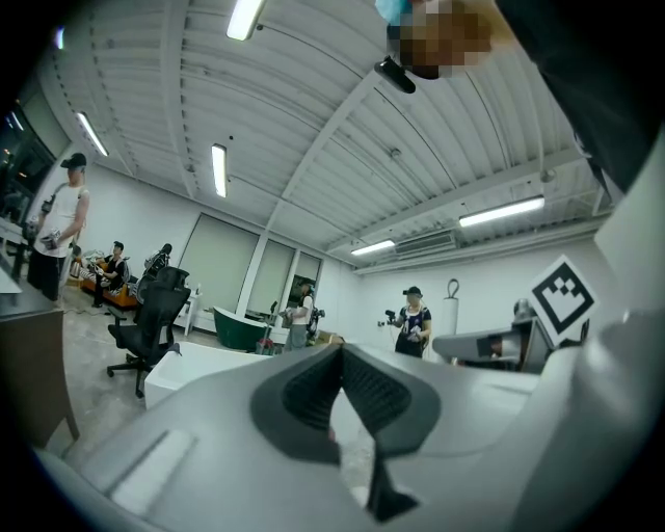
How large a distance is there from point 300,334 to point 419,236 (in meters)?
2.662

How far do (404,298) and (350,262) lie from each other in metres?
1.890

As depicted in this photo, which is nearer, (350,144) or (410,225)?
(350,144)

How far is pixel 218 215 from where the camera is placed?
3.082 meters

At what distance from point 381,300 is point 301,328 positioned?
2.583 meters

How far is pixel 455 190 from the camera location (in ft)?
5.452

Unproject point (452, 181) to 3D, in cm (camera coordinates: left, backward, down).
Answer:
(-149.5, -158.3, -108.5)

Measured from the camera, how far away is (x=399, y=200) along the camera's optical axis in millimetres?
2178

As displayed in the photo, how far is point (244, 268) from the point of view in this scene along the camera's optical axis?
3329 mm

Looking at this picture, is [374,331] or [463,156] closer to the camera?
[463,156]

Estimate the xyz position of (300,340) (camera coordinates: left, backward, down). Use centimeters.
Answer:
(51.0, -214.8, 109.6)

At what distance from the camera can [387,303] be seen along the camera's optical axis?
3.931m

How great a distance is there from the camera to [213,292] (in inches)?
113.65

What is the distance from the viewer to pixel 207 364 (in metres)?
0.869

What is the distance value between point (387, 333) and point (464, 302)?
192.4cm

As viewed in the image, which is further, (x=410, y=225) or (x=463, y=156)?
(x=410, y=225)

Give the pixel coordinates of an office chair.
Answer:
[147, 323]

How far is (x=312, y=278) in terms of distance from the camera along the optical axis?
4248 millimetres
